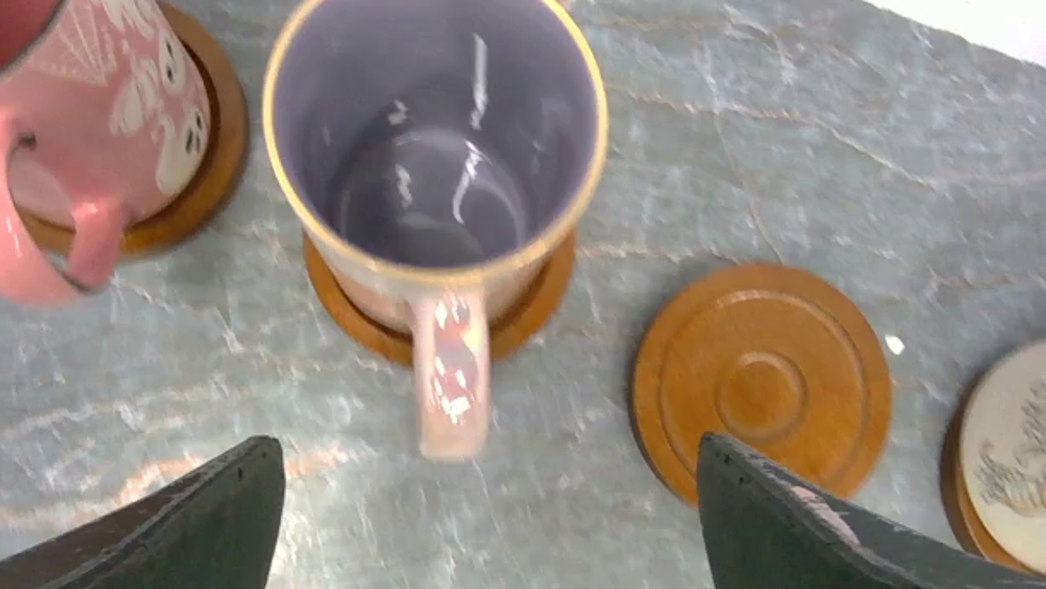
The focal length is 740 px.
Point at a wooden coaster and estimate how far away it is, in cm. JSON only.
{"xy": [759, 358], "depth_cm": 30.7}
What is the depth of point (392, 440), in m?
0.297
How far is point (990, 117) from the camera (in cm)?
33.7
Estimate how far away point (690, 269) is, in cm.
31.6
